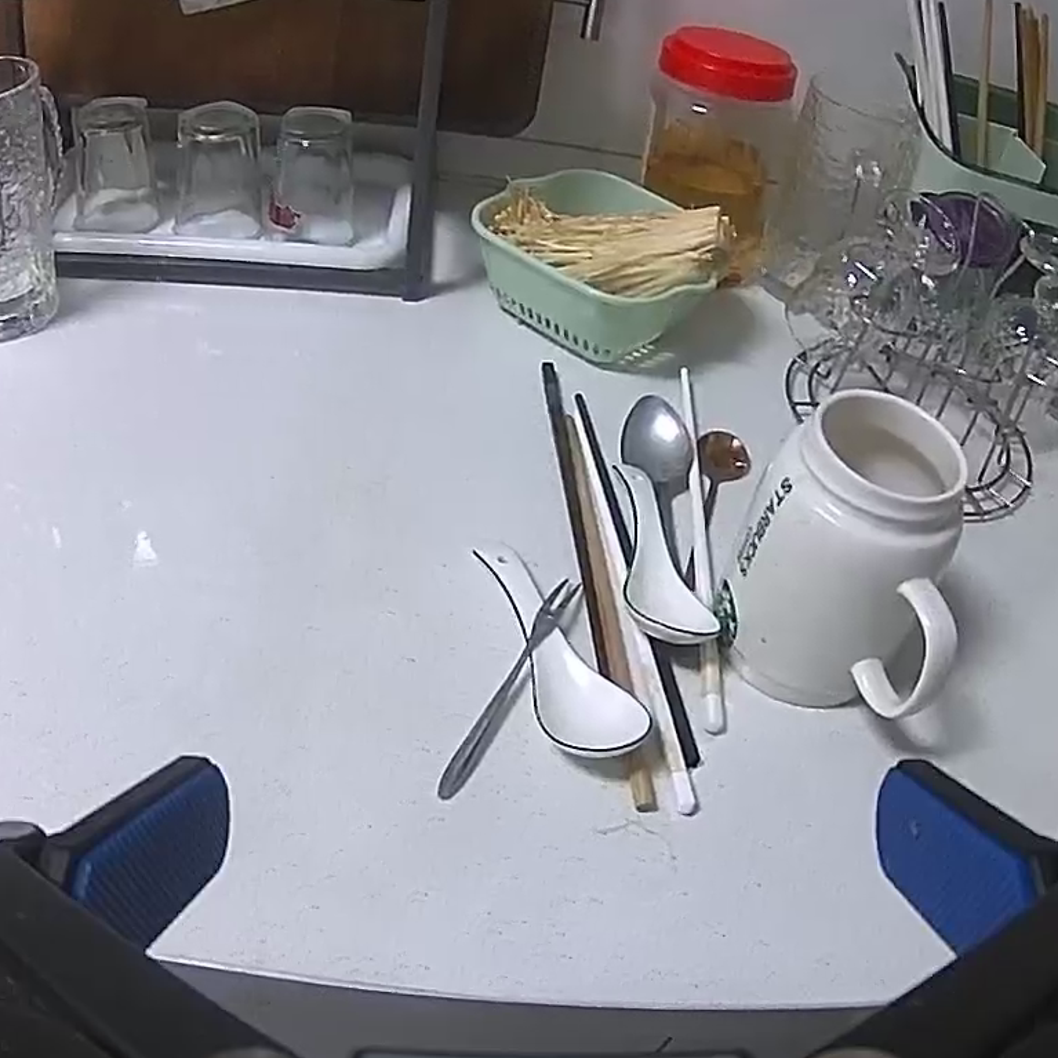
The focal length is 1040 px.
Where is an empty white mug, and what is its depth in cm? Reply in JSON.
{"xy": [847, 567], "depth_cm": 40.1}
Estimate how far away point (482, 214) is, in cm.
60.9
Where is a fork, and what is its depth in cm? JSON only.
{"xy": [509, 683], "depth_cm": 43.9}
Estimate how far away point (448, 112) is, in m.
0.64
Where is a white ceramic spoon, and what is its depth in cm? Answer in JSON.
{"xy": [588, 701], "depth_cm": 43.4}
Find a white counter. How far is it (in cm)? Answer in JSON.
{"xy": [144, 560], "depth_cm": 45.7}
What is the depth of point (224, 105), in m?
0.61
